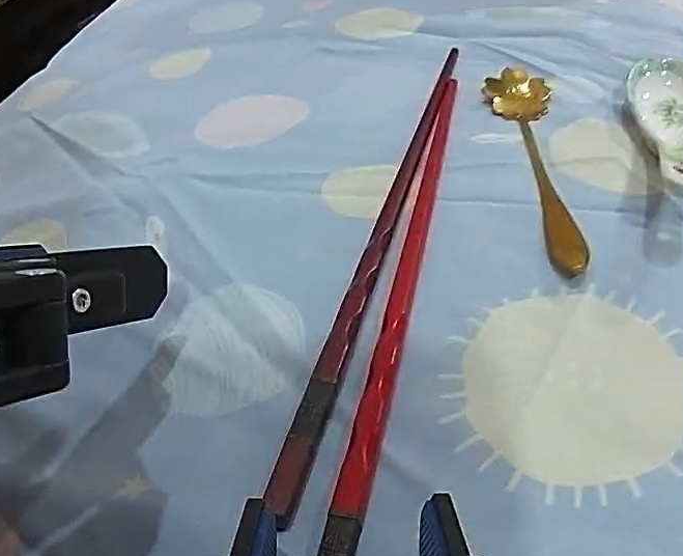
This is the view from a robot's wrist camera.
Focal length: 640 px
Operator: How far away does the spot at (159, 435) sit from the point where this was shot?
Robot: Approx. 6.4 in
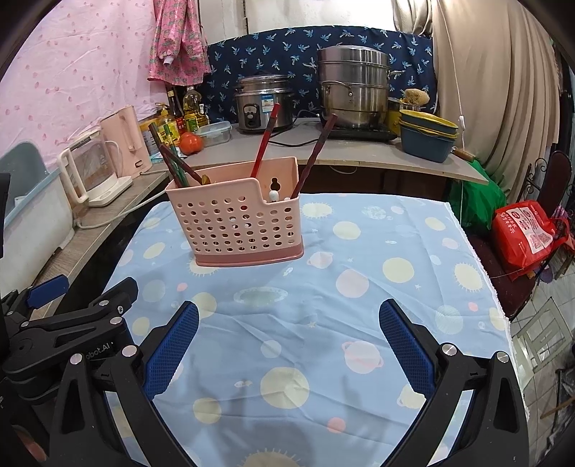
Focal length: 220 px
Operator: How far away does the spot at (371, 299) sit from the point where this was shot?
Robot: Approx. 11.1 in
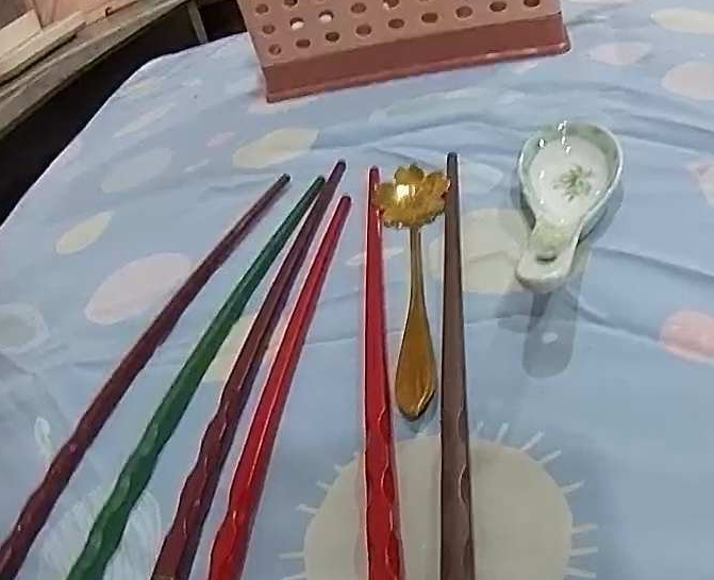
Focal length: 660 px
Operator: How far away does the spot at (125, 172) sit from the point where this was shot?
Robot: Approx. 15.3 in
